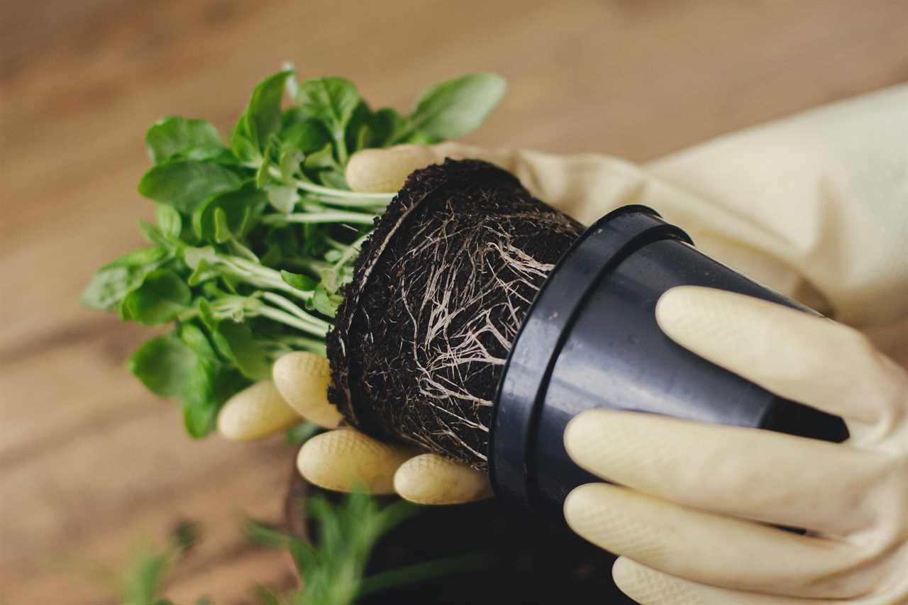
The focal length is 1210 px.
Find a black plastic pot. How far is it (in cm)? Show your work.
Pixel: (619, 358)
Opposite edges: (491, 434), (753, 281)
Size in the image = √((753 - 491)² + (434 - 281)²) = 303 px
Real size ≈ 8.3 cm
Depth = focal length × real size / size in the image = 1210 × 8.3 / 303 = 33.1 cm
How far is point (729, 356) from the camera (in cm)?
31.4
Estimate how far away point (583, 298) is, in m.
0.330
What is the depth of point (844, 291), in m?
0.452
